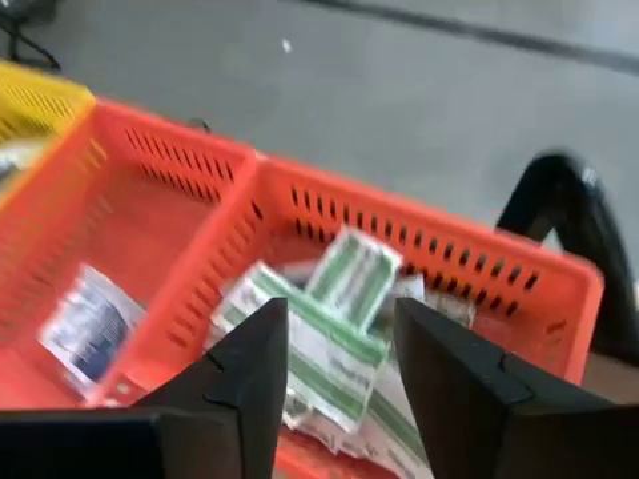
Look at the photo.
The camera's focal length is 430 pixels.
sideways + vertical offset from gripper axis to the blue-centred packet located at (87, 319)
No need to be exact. Left 122 millimetres / down 59 millimetres.
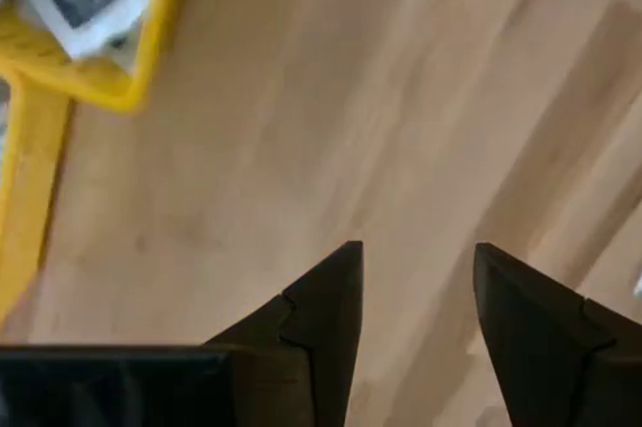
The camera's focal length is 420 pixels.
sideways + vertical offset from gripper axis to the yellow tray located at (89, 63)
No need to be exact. Left 126 millimetres / up 49 millimetres.
